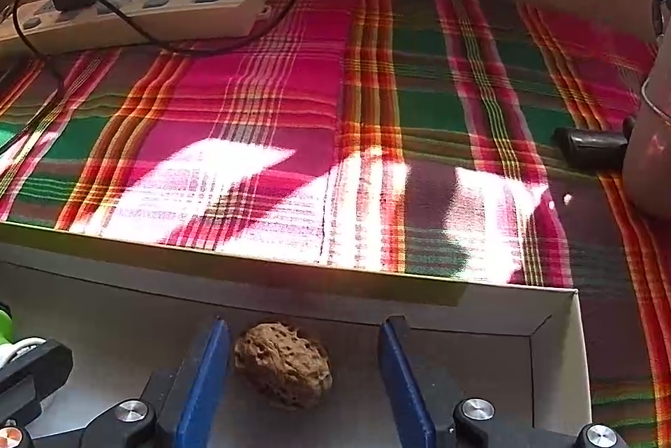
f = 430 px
* **range to the white power strip at 218,5:** 26.0 cm.
* **grip width for the walnut at 276,358:** 2.8 cm.
* **the walnut at 276,358 distance from viewpoint:** 11.3 cm.
